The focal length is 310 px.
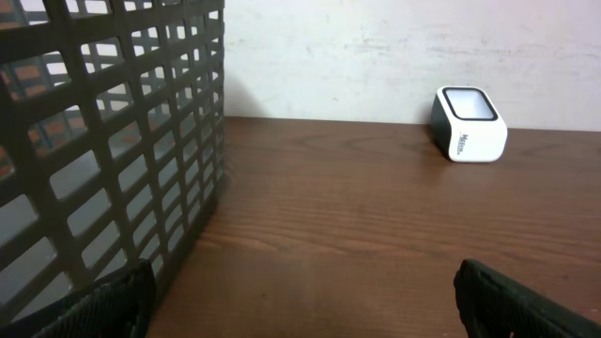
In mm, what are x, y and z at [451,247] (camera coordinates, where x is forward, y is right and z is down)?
(332, 162, 85)

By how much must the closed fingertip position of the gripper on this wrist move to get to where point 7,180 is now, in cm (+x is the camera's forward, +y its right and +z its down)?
(1.6, -10.7, -3.0)

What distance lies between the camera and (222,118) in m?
0.344

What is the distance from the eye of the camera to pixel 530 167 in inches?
18.82

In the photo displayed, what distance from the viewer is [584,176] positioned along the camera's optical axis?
456 millimetres

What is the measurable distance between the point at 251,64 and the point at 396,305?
0.481 metres

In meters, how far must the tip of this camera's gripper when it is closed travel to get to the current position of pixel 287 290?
0.204

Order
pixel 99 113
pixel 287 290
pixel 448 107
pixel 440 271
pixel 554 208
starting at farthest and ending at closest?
pixel 448 107 → pixel 554 208 → pixel 440 271 → pixel 287 290 → pixel 99 113

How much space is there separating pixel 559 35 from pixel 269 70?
19.86 inches

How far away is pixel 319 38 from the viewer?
545 millimetres

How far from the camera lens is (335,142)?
0.545 meters

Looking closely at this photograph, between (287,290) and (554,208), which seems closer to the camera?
(287,290)

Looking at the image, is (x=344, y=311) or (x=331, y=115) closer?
(x=344, y=311)

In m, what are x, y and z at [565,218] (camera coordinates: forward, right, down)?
(0.374, 0.326, 0.060)

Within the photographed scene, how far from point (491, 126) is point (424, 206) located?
184mm

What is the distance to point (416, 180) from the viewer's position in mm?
441

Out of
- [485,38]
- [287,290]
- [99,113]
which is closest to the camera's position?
[99,113]

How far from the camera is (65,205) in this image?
13.8cm

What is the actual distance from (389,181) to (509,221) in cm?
15.3

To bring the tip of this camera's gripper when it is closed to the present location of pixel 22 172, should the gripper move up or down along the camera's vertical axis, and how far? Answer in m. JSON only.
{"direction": "up", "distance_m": 0.033}

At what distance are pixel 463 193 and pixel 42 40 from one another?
0.446 m

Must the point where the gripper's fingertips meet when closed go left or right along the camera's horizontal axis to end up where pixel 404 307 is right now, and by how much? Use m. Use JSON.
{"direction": "right", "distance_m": 0.091}

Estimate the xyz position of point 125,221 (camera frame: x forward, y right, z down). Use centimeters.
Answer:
(18.5, -10.8, 3.1)

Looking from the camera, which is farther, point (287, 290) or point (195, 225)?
point (195, 225)

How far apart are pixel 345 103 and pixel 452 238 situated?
34.6 cm

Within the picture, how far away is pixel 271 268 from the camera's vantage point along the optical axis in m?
0.305

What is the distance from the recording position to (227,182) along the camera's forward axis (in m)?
0.435
